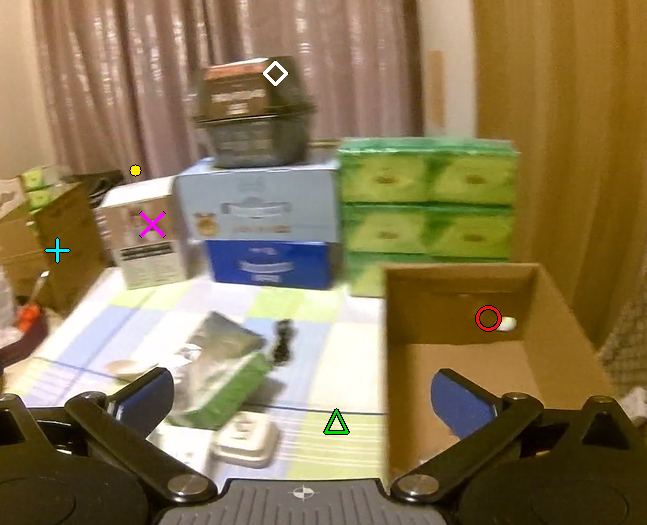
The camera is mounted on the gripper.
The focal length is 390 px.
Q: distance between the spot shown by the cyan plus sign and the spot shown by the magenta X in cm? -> ~80.9 cm
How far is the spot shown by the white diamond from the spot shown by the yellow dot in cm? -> ~138.5 cm
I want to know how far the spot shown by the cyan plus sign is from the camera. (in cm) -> ~117.4 cm
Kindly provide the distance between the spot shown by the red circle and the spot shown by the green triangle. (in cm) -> ~25.0 cm
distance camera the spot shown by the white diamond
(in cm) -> ~54.5 cm
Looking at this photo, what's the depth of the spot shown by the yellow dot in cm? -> ~166.1 cm
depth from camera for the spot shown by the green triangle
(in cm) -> ~44.3 cm
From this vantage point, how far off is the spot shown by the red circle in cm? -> ~51.1 cm
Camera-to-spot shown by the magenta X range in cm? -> ~67.5 cm
